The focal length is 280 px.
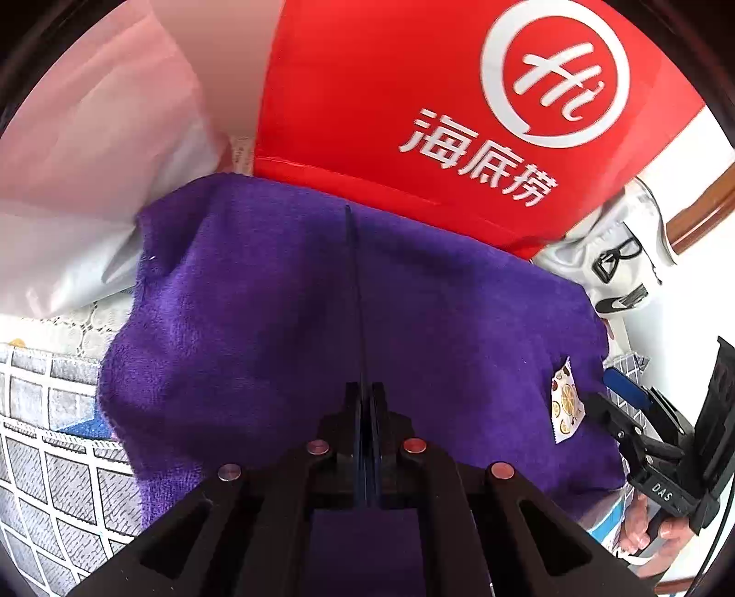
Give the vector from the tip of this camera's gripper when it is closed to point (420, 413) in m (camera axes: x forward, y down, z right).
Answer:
(0.016, 0.017, 0.032)

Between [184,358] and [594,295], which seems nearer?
[184,358]

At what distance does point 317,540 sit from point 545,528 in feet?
0.33

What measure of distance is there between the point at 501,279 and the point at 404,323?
0.285 feet

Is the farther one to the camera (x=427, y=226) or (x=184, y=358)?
(x=427, y=226)

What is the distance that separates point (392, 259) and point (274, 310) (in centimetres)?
7.5

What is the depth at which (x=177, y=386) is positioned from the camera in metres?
0.08

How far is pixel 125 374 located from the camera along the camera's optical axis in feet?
0.23

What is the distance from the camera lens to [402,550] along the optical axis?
0.11 metres

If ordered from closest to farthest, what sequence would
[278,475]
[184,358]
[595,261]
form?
1. [278,475]
2. [184,358]
3. [595,261]

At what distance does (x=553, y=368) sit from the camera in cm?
20.3

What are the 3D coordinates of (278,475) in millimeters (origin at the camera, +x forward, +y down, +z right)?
(64, 41, -22)

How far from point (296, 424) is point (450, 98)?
0.511 feet

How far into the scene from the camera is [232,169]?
0.402ft

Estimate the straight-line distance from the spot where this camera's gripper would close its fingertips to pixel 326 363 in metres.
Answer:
0.02

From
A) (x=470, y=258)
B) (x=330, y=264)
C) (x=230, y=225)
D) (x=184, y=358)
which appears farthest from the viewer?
(x=470, y=258)

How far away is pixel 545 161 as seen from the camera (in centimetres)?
11.0

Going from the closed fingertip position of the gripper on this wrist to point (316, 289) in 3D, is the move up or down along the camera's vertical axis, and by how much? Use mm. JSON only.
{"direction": "up", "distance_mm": 50}

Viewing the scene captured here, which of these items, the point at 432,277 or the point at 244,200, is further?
the point at 432,277

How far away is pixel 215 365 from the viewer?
0.308ft

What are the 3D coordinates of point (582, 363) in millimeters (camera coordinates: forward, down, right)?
(209, 43, 211)

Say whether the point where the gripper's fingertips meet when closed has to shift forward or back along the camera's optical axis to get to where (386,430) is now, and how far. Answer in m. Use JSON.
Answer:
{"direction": "back", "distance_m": 0.045}

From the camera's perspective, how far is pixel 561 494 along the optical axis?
0.16m

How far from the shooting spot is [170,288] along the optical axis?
9.2 centimetres

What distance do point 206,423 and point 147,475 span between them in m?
0.03

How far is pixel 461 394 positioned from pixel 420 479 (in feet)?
0.34

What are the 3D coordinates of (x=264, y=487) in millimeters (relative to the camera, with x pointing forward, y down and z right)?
(64, 46, -27)
